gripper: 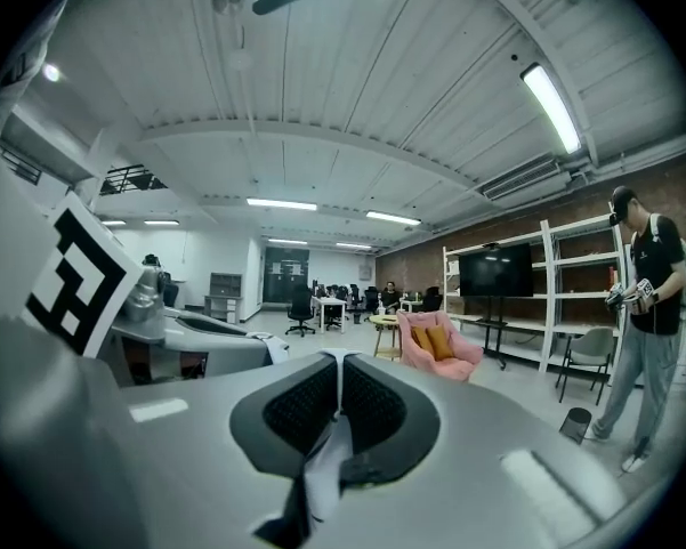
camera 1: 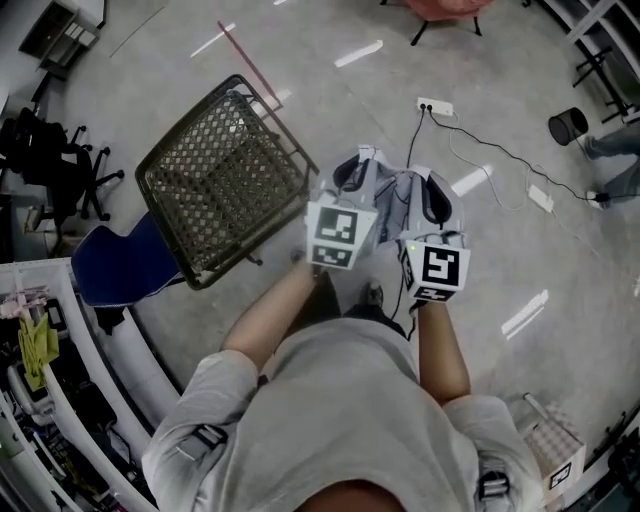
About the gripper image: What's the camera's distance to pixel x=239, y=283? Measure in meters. Approximately 4.10m.
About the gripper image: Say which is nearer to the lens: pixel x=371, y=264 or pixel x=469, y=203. Closer: pixel x=469, y=203
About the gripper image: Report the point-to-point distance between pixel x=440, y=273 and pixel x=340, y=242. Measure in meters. Best guess: 3.05m.
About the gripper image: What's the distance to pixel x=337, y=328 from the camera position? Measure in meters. The camera is 4.46m from pixel x=337, y=328.
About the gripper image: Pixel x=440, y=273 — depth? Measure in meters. Roughly 4.04m.
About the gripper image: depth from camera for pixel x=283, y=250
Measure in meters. It's 5.55m away.
